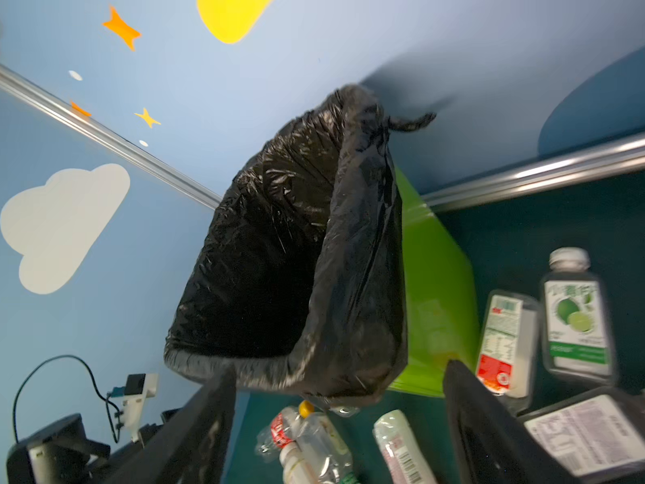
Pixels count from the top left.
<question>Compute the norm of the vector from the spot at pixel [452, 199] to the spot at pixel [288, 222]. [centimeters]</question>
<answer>30.4 cm</answer>
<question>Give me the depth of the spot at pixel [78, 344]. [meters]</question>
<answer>0.629 m</answer>
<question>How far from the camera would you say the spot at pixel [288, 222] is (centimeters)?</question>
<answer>50.8 cm</answer>
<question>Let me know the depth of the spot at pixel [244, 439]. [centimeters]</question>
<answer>77.2 cm</answer>
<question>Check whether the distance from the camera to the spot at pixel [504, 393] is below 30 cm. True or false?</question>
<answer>False</answer>
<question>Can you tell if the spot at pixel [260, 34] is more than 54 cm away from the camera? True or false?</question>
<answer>False</answer>
